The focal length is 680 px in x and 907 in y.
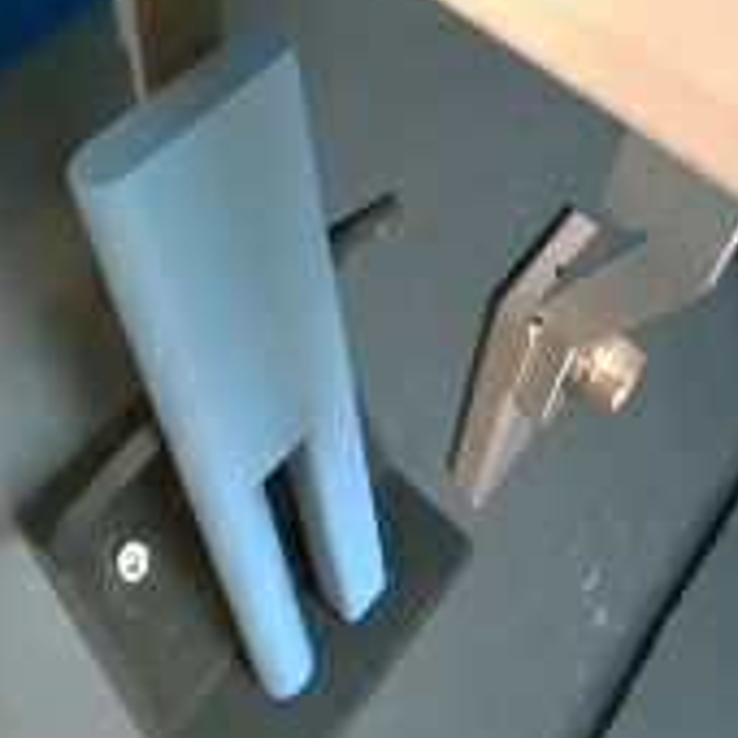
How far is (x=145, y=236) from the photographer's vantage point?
0.13 metres

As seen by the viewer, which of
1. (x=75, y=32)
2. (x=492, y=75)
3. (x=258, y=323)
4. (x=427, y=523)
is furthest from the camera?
(x=492, y=75)

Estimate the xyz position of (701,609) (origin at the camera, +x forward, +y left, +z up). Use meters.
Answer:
(0.361, -0.168, -0.093)

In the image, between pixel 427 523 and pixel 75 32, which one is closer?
pixel 75 32

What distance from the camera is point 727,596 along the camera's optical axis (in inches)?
14.37

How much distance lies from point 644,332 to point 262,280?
0.27m

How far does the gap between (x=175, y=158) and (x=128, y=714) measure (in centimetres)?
15.4

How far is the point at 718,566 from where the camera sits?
37.4 cm

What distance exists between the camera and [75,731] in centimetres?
20.9

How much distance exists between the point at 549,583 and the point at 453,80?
17.9 centimetres

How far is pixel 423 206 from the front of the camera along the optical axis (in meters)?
0.30

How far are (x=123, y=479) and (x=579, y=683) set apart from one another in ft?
0.83

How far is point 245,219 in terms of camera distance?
5.83 inches

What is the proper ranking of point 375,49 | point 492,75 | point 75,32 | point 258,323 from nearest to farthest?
1. point 258,323
2. point 75,32
3. point 375,49
4. point 492,75

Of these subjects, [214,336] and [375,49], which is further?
[375,49]

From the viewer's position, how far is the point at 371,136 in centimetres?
28.5

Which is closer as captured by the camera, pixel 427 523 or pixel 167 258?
pixel 167 258

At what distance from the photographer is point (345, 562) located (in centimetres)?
22.0

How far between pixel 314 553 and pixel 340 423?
1.80 inches

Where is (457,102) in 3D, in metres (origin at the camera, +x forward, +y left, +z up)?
(0.311, -0.038, 0.089)

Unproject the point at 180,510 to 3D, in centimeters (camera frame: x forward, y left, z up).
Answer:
(22.5, 6.5, -3.6)

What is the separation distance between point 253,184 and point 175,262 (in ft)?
0.07

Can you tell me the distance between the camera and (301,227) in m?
0.16
